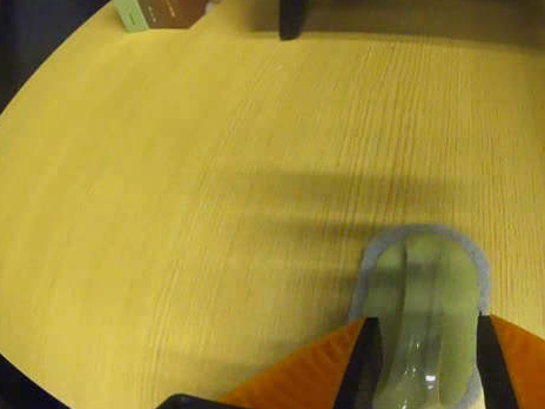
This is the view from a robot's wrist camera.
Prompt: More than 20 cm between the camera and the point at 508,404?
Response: no

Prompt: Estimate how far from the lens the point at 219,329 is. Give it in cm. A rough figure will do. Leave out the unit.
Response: 22

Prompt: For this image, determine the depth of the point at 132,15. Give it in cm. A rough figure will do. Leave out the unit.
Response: 42

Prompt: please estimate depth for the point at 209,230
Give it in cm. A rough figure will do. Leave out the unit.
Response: 25

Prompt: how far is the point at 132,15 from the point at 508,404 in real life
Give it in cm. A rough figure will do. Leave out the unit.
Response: 54

